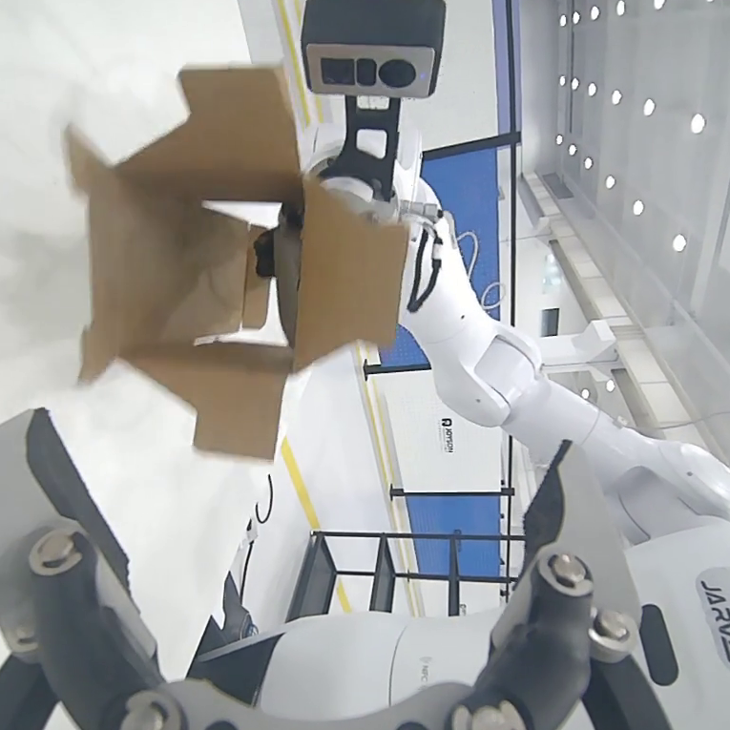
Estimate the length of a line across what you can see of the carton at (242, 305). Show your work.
Real size ~ 13.5 cm
Edge pixels: (227, 68), (253, 457)
Size in the image = sqrt((253 - 227)**2 + (457 - 68)**2) = 390 px
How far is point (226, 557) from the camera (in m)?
0.498
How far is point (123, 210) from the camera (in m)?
0.178
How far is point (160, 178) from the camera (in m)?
0.180
